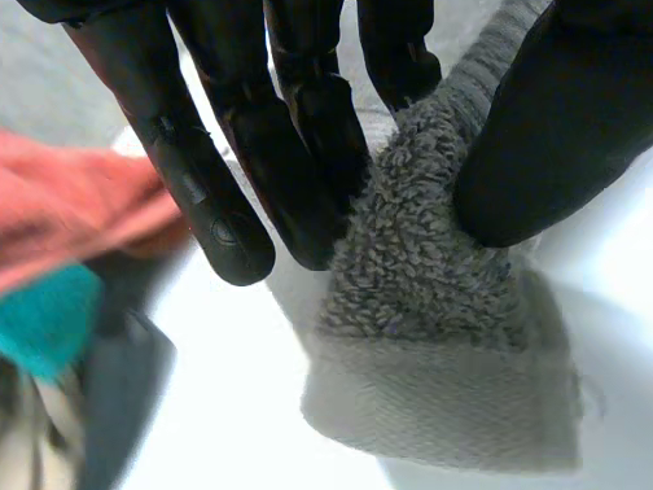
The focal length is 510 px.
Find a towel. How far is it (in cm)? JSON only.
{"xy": [36, 326], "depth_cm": 24.3}
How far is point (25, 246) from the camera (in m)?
0.259
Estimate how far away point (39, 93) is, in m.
0.578
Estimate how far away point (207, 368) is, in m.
0.264
